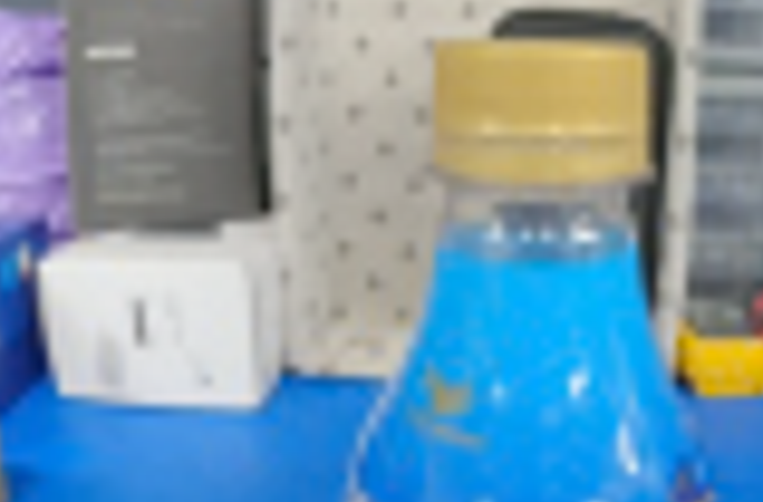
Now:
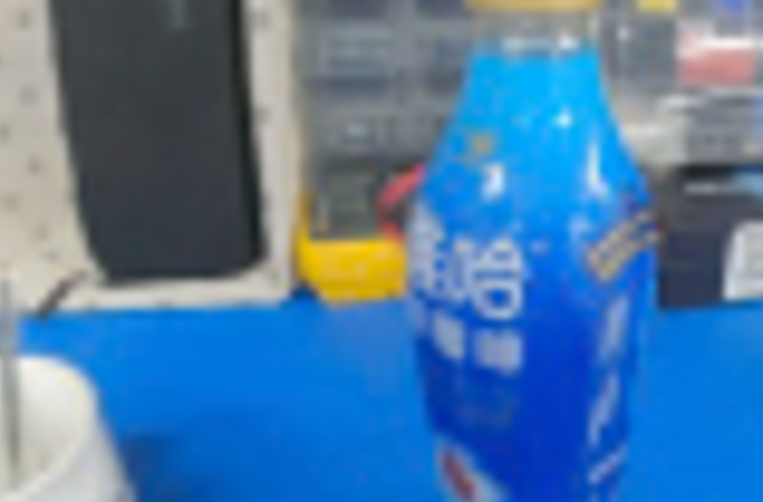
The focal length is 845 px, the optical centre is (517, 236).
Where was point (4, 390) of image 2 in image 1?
hidden
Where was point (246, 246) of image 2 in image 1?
hidden
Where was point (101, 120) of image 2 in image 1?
hidden
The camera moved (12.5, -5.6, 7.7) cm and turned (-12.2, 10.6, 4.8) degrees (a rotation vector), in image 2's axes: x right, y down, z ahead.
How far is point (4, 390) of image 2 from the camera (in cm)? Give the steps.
Same point in image 1: hidden, so can't triangulate
Estimated depth ≈ 23.9 cm
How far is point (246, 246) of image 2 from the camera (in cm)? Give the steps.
Same point in image 1: hidden, so can't triangulate
Estimated depth ≈ 44.4 cm
